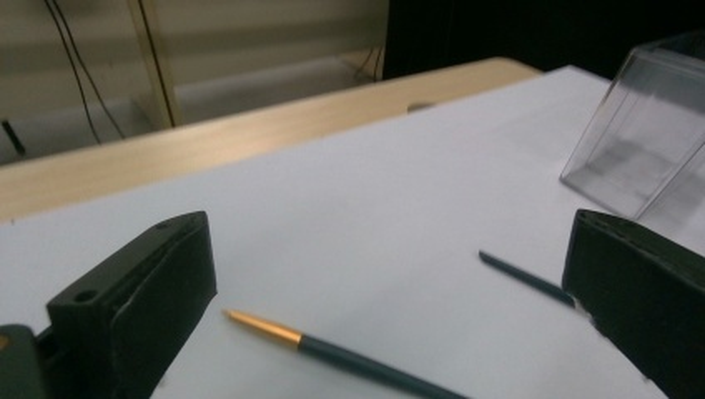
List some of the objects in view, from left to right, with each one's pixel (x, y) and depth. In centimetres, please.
1. thin dark stick: [359, 364], 15.6 cm
2. thin dark stick: [547, 288], 19.7 cm
3. clear plastic box: [642, 142], 23.0 cm

